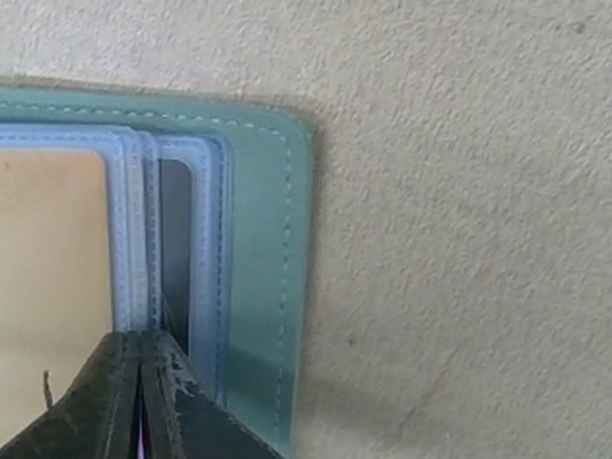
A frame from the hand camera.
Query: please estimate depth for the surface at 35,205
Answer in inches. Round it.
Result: 6 in
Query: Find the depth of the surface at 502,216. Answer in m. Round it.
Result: 0.14 m
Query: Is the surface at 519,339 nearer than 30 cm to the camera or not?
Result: yes
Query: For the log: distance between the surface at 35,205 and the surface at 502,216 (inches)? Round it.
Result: 3 in
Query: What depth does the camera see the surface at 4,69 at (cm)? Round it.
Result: 15 cm
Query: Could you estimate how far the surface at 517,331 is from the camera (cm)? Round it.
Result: 15 cm
